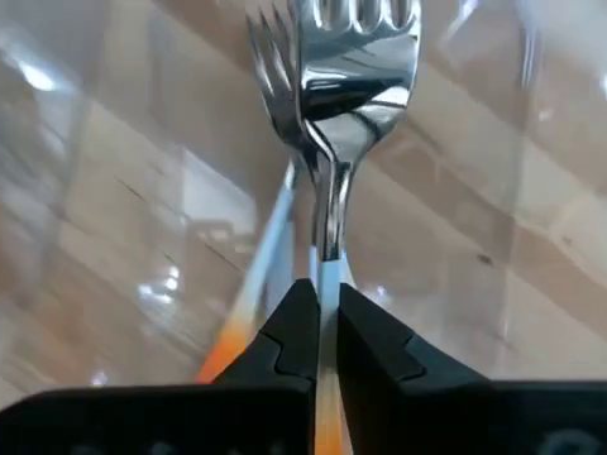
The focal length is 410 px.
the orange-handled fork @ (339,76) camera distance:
11 centimeters
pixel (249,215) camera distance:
16 centimeters
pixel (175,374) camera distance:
17 centimeters
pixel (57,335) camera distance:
17 centimeters
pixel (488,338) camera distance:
17 centimeters
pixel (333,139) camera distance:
11 centimeters
